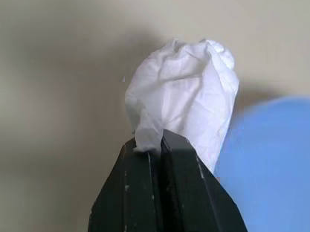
| the surface at (202, 102) distance from viewpoint | 0.105 metres. |
| the crumpled white tissue at (185, 99) camera depth | 0.101 metres. |
| depth reading for the surface at (158, 33) | 0.173 metres. |
| camera range to the surface at (167, 133) | 0.084 metres. |
| lens-to-surface at (155, 186) distance | 0.071 metres. |
| the surface at (183, 168) camera depth | 0.071 metres. |
| range to the surface at (158, 198) | 0.068 metres. |
